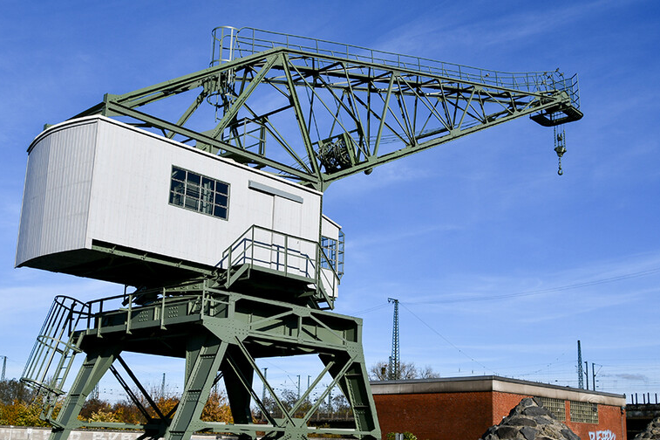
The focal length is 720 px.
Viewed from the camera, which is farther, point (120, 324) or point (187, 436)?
point (120, 324)

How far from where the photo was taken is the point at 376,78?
2681 centimetres

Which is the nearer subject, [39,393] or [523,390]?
[39,393]

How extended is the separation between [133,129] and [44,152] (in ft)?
8.82

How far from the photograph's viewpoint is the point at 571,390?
37980mm

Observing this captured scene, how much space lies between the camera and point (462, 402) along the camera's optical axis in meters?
32.4

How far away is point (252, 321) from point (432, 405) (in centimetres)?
1578

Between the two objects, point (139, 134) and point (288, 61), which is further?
point (288, 61)

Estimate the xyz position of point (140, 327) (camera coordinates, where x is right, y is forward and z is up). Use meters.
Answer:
(-5.21, 20.03, -2.97)

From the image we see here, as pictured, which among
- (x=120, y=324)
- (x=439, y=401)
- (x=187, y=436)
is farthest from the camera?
(x=439, y=401)

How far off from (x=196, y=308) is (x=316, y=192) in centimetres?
655

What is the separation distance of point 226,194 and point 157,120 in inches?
113

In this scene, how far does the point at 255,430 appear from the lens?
2018 cm

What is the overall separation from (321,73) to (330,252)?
20.4ft

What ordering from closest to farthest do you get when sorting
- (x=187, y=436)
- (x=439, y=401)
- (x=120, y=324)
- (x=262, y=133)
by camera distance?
1. (x=187, y=436)
2. (x=120, y=324)
3. (x=262, y=133)
4. (x=439, y=401)

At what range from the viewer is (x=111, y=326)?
20.9m

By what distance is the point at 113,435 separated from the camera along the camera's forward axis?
4675cm

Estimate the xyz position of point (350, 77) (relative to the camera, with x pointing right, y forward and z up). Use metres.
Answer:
(0.76, 26.44, 5.18)

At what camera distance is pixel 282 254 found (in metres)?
22.1

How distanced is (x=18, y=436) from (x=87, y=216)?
2984cm

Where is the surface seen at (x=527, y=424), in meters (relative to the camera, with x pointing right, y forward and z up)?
(2.25, 8.16, -2.33)

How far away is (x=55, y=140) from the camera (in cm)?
1969

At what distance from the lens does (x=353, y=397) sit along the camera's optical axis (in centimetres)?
2291
